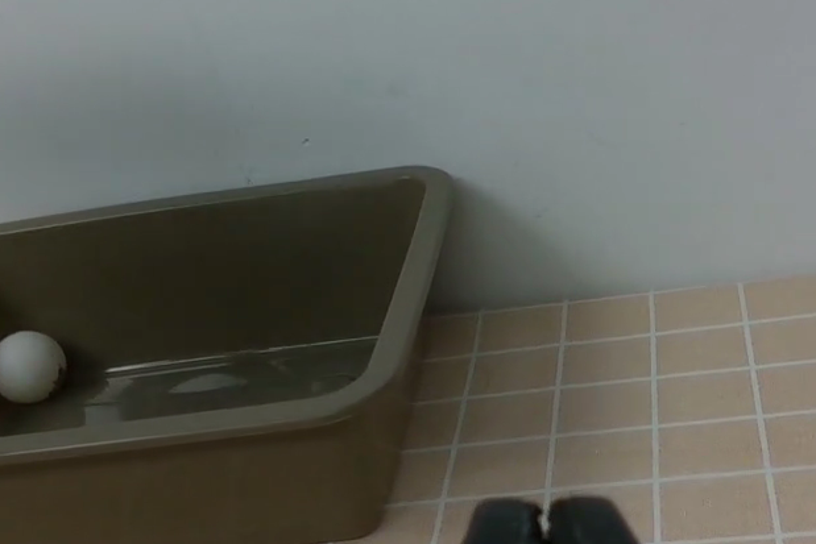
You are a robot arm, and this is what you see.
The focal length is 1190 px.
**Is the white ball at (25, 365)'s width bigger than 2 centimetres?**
Yes.

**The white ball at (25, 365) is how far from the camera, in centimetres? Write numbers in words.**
Sixty-five centimetres.

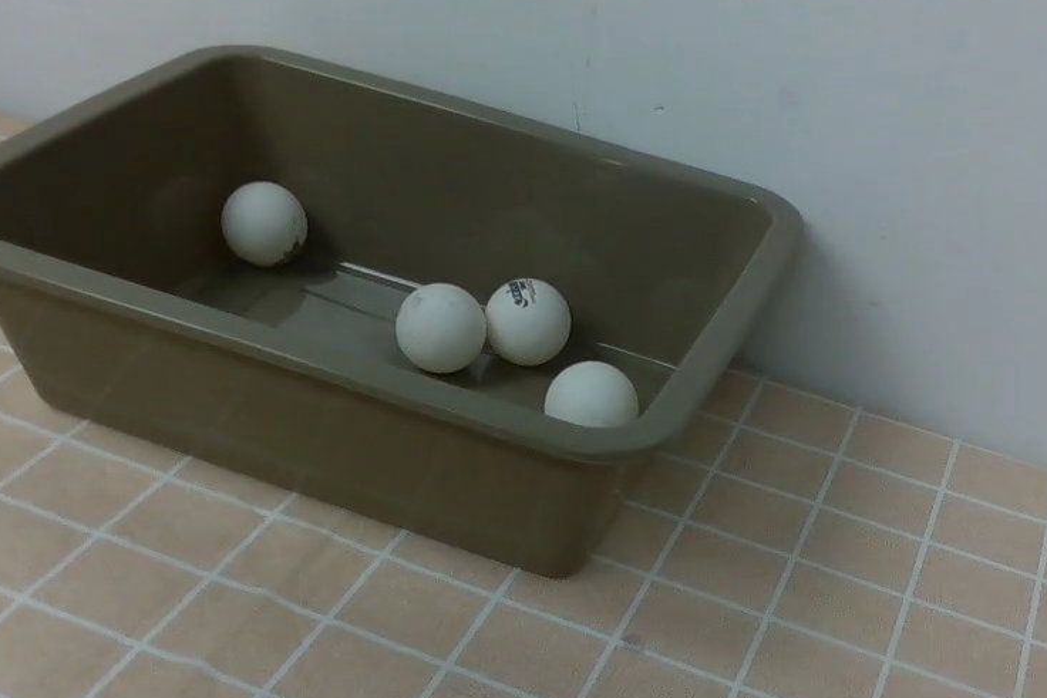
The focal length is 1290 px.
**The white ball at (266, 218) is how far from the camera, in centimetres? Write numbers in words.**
Sixty-one centimetres.

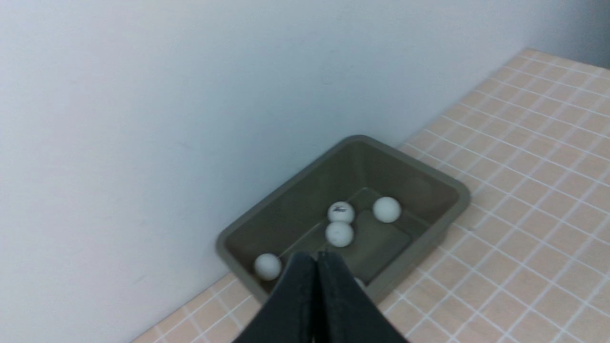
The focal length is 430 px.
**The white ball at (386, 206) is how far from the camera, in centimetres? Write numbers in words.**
Sixty-four centimetres.

